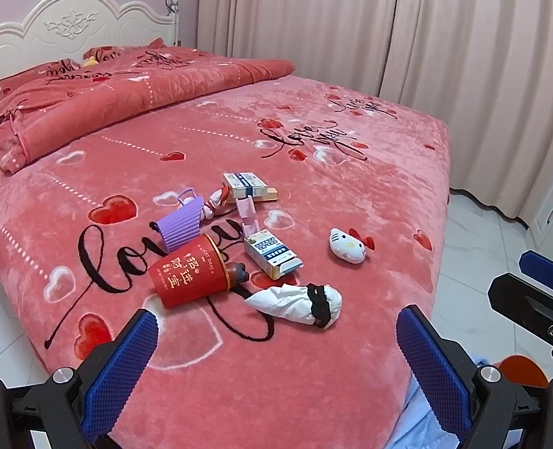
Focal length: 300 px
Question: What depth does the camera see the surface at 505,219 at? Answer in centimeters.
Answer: 166.8 centimeters

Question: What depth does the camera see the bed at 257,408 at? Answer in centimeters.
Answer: 23.7 centimeters

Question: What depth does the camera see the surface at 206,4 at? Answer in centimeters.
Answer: 196.4 centimeters

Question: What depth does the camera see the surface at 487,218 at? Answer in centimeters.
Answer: 163.3 centimeters

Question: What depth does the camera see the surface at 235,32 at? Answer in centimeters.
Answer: 199.5 centimeters

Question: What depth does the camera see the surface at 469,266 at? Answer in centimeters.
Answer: 123.4 centimeters

